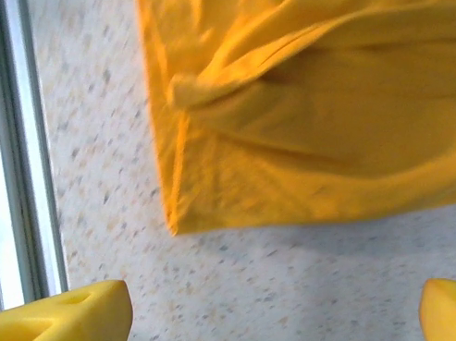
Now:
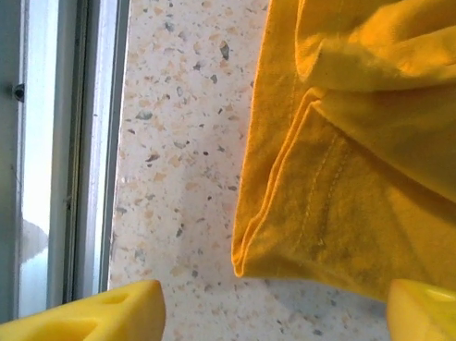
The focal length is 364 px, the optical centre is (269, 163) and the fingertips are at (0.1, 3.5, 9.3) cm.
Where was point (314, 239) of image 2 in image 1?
[213, 196]
